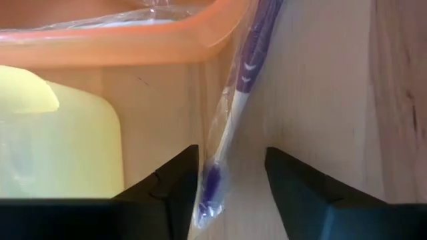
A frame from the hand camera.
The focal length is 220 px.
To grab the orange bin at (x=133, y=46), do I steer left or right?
left
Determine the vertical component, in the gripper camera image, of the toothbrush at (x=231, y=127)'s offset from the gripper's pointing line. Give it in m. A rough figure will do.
up by 0.02 m
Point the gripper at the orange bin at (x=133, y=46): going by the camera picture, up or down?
up
